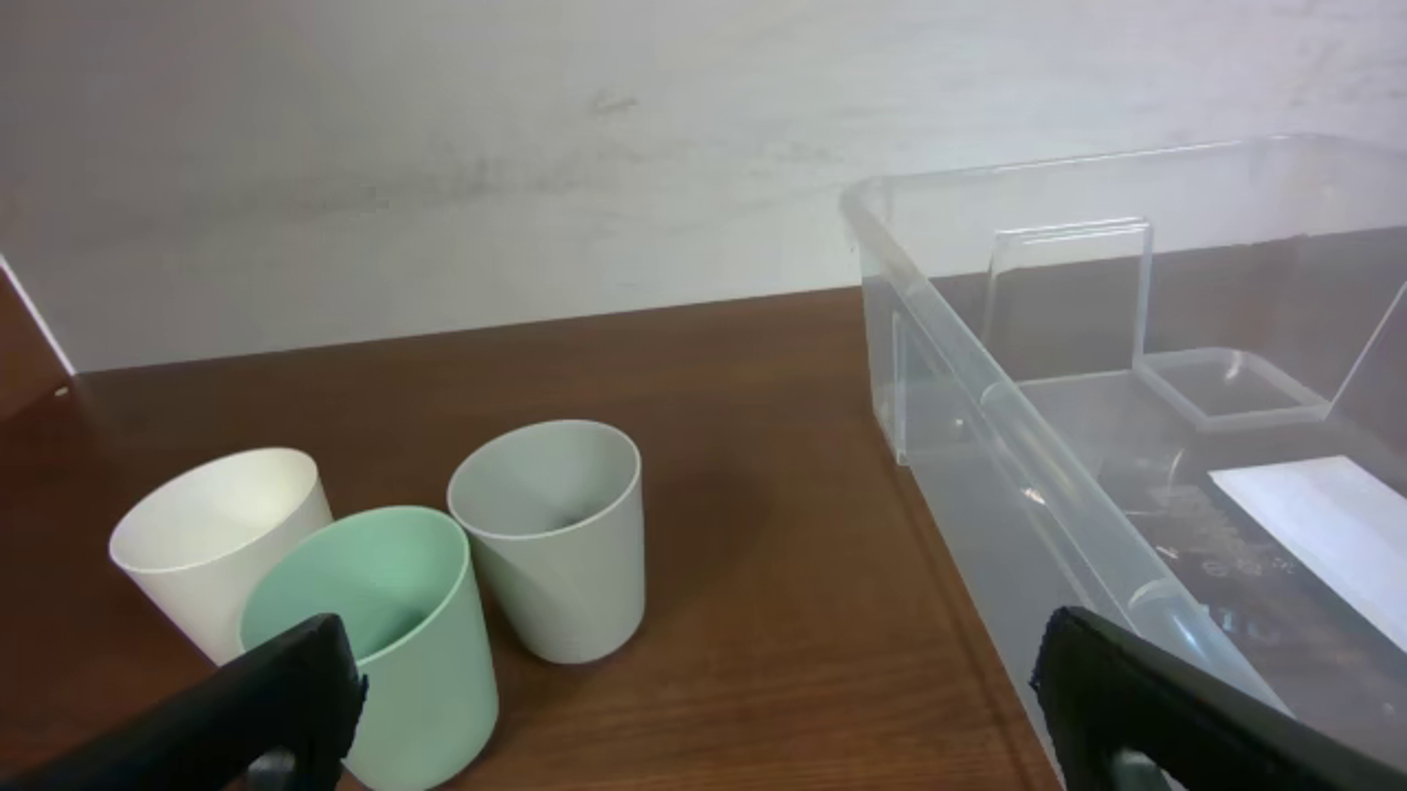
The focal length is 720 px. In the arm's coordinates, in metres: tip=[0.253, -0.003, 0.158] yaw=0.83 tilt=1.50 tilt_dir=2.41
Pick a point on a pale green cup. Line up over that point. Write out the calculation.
Pale green cup: pixel (379, 570)
Spot straight below the gripper: below the picture
Error right in the picture ≈ -0.141 m
Error up in the picture ≈ 0.144 m
Picture right, in the arm's axes = (cos(yaw), sin(yaw)) = (cos(0.83), sin(0.83)) = (0.675, 0.738)
Picture up, in the arm's axes = (-sin(yaw), cos(yaw)) = (-0.738, 0.675)
Move = error right × picture right + error up × picture up = -0.141 × (0.675, 0.738) + 0.144 × (-0.738, 0.675) = (-0.201, -0.007) m
Goal = tip + move = (0.253, -0.003) + (-0.201, -0.007) = (0.052, -0.010) m
Distance to move = √((-0.201)² + (-0.007)²) = 0.201 m
Already lined up (within 0.02 m)? 0.201 ≥ 0.02, so no
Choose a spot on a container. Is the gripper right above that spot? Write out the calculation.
Container: pixel (1135, 315)
Spot straight below the gripper: below the picture
Error right in the picture ≈ 0.254 m
Error up in the picture ≈ 0.340 m
Picture right, in the arm's axes = (cos(yaw), sin(yaw)) = (cos(0.83), sin(0.83)) = (0.675, 0.738)
Picture up, in the arm's axes = (-sin(yaw), cos(yaw)) = (-0.738, 0.675)
Move = error right × picture right + error up × picture up = 0.254 × (0.675, 0.738) + 0.340 × (-0.738, 0.675) = (-0.079, 0.417) m
Goal = tip + move = (0.253, -0.003) + (-0.079, 0.417) = (0.174, 0.414) m
Distance to move = √((-0.079)² + 0.417²) = 0.424 m
Lined up (within 0.02 m)? 0.424 ≥ 0.02, so no
